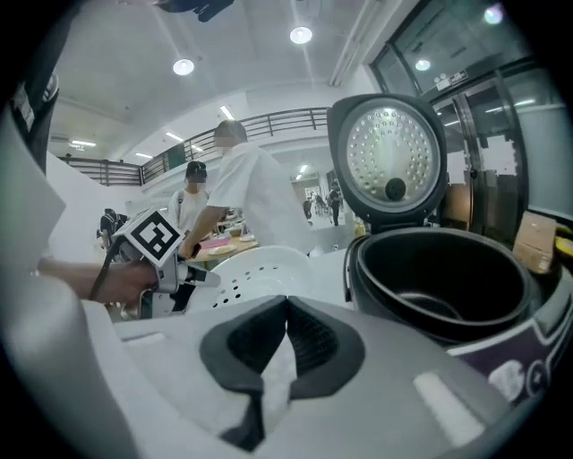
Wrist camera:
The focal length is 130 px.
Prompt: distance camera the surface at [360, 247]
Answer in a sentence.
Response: Measured from the camera, the surface at [360, 247] is 18.9 cm away.

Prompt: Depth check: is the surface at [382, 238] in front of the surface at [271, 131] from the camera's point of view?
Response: Yes

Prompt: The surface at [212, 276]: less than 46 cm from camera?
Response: Yes

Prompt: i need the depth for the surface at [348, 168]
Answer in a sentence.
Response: The distance from the camera to the surface at [348, 168] is 24.1 cm.

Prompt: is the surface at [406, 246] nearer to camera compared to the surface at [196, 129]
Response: Yes

